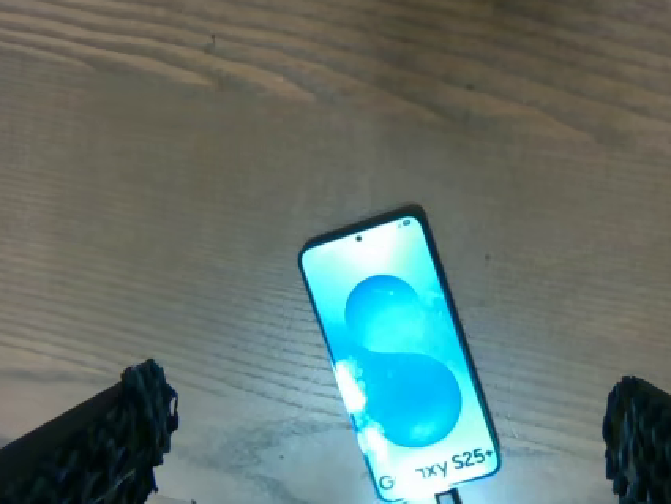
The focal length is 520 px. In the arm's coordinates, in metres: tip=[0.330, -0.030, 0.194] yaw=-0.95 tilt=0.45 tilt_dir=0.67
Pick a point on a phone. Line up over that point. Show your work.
Phone: pixel (378, 289)
Spot straight below the gripper: (393, 282)
Error right in the picture ≈ -0.009 m
Error up in the picture ≈ -0.004 m
Picture right, in the arm's axes = (cos(yaw), sin(yaw)) = (cos(-0.95), sin(-0.95)) = (0.582, -0.813)
Picture up, in the arm's axes = (-sin(yaw), cos(yaw)) = (0.813, 0.582)
Move = error right · picture right + error up · picture up = -0.009 · (0.582, -0.813) + (-0.004) · (0.813, 0.582) = (-0.008, 0.005) m
New position = tip + move = (0.330, -0.030) + (-0.008, 0.005) = (0.322, -0.025) m
Distance to move = √((-0.008)² + 0.005²) = 0.009 m
Lined up to begin with (within 0.02 m)? 0.009 < 0.02, so yes
